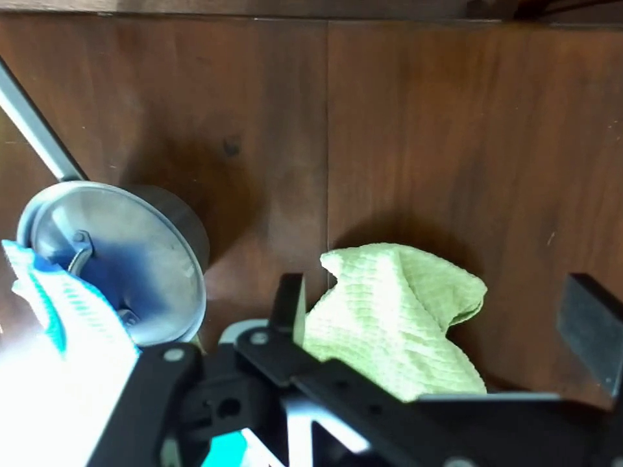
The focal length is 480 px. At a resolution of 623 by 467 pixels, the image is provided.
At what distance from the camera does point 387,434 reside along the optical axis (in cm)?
7.6

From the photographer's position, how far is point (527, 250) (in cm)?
45.9

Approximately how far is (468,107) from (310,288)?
0.832ft

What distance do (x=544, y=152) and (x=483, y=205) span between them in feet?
0.24

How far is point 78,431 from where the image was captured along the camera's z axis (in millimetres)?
727

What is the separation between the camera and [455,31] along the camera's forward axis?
0.40m

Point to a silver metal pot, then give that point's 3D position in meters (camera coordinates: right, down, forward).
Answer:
(183, 216), at (-0.129, -0.017, 0.495)

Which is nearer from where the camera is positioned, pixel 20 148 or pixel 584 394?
pixel 584 394

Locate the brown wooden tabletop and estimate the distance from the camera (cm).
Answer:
(543, 129), 41.0 cm

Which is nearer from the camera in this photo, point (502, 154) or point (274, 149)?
point (502, 154)

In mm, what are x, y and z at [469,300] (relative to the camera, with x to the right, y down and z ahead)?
(156, 66, 460)

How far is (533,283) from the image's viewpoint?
473 millimetres

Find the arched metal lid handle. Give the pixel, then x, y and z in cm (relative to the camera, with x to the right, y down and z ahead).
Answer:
[83, 246], at (-21.1, 1.2, 45.9)

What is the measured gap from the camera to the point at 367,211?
48.1 centimetres

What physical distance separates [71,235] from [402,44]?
13.73 inches

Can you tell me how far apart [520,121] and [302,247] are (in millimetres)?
249

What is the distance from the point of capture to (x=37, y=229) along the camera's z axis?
0.47 metres

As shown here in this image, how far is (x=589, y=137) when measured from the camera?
0.40m

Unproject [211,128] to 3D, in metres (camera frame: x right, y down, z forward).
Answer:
(-0.099, -0.105, 0.485)

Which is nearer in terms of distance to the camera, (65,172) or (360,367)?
(65,172)
